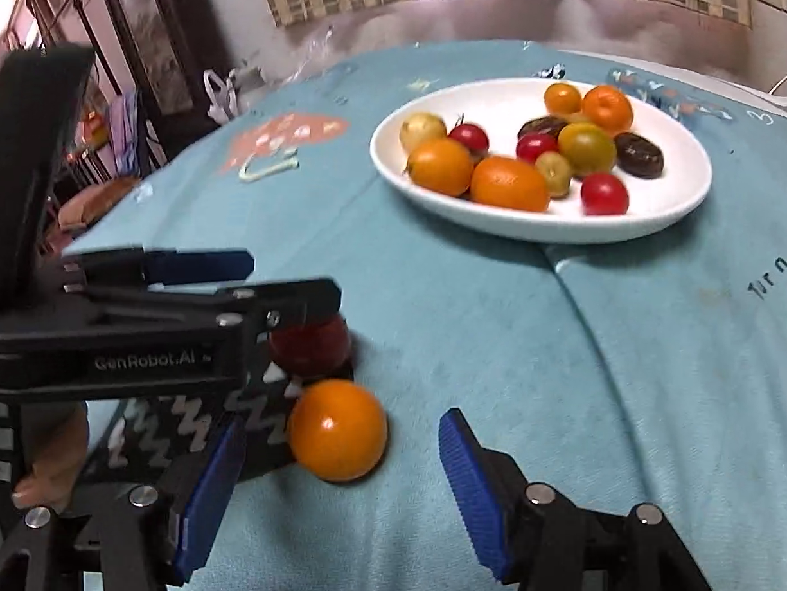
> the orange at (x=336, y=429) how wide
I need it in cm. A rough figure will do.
4 centimeters
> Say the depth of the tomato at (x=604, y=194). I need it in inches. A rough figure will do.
7 inches
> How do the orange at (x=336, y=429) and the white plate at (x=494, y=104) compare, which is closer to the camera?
the orange
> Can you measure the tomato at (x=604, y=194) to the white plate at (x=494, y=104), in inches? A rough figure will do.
8 inches
